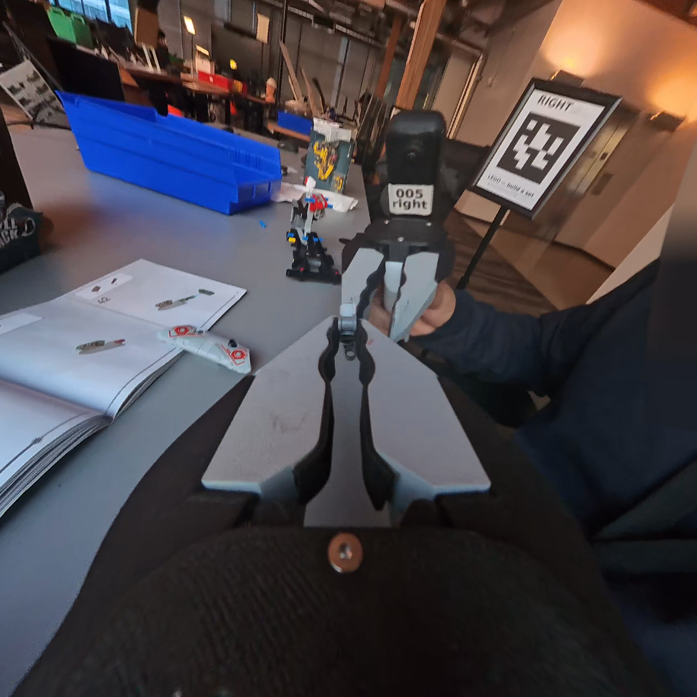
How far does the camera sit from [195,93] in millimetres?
3687

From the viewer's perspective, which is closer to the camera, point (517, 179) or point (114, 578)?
point (114, 578)

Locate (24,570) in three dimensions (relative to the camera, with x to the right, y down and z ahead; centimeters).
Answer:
(-14.1, 9.7, 12.7)

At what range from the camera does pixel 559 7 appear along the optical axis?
3628mm

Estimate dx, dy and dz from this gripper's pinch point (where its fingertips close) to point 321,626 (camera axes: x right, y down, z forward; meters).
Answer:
(-0.004, 0.055, -0.110)

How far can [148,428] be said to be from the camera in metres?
0.190

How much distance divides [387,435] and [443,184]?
1.295 meters

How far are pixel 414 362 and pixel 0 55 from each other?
491.0 centimetres

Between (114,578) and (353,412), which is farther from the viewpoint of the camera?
(353,412)

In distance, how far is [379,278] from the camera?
0.243 m

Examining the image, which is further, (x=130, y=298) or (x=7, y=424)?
(x=130, y=298)

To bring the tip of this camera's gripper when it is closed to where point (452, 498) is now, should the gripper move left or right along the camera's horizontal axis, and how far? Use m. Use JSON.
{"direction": "right", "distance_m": 0.022}

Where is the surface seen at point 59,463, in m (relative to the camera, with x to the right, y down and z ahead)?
(-0.160, 0.064, 0.162)

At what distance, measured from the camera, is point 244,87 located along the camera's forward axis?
15.761 feet

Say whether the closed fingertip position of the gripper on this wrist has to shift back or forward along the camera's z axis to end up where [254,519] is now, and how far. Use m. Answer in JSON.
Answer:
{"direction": "back", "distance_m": 0.094}

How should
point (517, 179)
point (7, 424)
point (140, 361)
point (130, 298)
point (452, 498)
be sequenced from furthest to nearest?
point (517, 179) → point (130, 298) → point (140, 361) → point (7, 424) → point (452, 498)

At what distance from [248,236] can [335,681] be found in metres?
0.516

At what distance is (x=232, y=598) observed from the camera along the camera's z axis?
4.5 cm

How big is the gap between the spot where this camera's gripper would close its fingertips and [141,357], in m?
0.176

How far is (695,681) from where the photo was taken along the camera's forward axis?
138 millimetres

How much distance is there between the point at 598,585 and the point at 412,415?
0.149ft

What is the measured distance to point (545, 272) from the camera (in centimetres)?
379.5

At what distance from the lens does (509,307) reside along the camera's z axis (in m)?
2.632

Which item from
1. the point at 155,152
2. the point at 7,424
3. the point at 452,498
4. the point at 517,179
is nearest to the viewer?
the point at 452,498

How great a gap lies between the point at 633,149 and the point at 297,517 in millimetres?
6431

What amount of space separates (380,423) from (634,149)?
643.1 centimetres

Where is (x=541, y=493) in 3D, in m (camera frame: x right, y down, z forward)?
(0.041, 0.031, 0.062)
